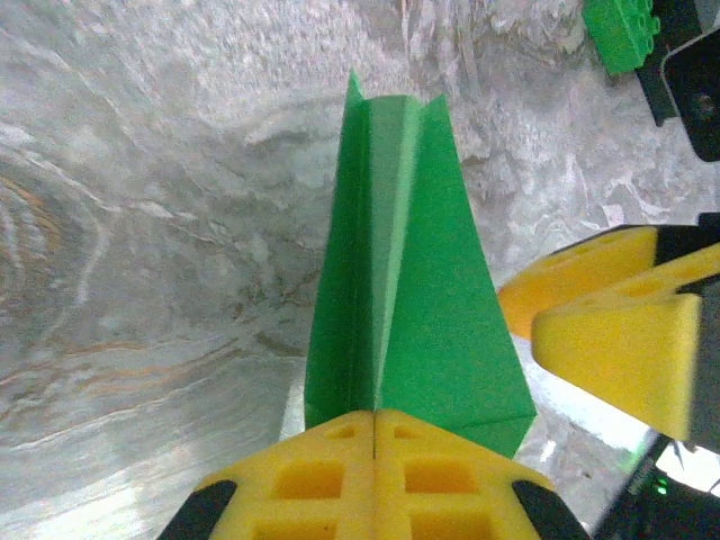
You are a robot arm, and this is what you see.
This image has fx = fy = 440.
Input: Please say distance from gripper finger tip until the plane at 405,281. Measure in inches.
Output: 1.5 inches
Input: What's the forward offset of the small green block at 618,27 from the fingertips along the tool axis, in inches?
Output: 8.6 inches
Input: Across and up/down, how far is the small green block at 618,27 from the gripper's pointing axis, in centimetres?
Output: 14.0 centimetres to the right; 9.0 centimetres up
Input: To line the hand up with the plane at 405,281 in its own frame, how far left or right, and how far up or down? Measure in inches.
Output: 0.3 inches to the right; 0.8 inches up
